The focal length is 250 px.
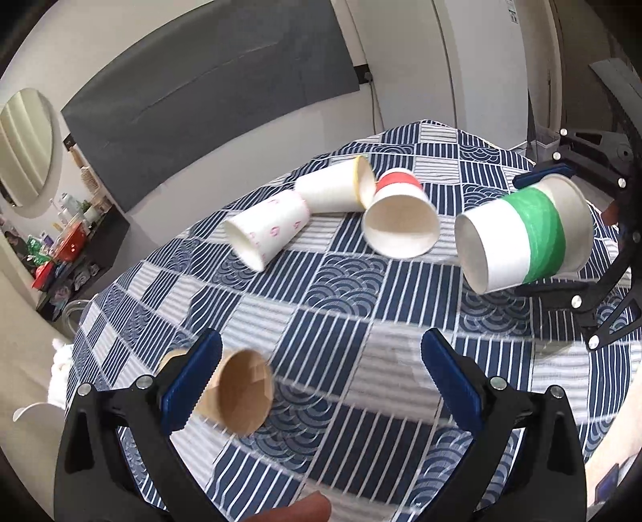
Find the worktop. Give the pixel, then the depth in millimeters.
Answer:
(321, 305), 234 millimeters

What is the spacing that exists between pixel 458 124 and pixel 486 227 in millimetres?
713

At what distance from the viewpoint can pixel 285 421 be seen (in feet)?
0.547

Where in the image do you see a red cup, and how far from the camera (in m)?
(401, 219), 0.229 m

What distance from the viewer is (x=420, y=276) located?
8.66 inches

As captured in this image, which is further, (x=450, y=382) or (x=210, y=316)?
(x=210, y=316)

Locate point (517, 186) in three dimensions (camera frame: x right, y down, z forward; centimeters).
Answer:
(15.4, -5.9, 14.0)

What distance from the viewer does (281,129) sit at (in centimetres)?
87.2

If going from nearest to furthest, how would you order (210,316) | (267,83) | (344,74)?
(210,316) < (267,83) < (344,74)

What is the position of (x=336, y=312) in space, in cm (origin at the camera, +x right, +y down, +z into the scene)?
(1.5, 4.7, 22.4)

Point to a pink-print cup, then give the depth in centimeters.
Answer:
[265,233], 25.4 centimeters

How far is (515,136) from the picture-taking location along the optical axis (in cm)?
63.6

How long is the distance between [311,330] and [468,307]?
14.3cm

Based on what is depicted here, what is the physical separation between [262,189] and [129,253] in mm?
964

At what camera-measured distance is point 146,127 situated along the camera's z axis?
647 mm

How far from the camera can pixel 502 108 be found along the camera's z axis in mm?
540

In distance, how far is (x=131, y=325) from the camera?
0.301 m

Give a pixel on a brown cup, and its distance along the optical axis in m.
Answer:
(237, 392), 0.189 m

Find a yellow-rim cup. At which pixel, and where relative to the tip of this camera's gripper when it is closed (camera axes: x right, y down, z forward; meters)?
(337, 189), offset (0.020, -0.117, 0.140)

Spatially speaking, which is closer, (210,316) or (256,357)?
(256,357)

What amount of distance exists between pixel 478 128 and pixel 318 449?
0.859 m

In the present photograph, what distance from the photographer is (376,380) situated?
0.171 m
